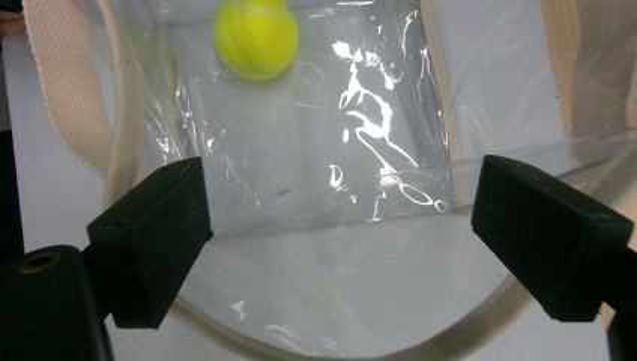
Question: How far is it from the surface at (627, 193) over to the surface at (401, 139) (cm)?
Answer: Around 20.4cm.

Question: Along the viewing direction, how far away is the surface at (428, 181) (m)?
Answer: Around 0.293m.

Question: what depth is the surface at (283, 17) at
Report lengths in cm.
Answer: Around 25.2cm.

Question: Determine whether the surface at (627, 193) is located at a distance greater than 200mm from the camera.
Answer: No.

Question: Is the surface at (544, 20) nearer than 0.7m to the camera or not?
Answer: Yes.

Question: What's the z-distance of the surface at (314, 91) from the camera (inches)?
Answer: Around 11.7in.

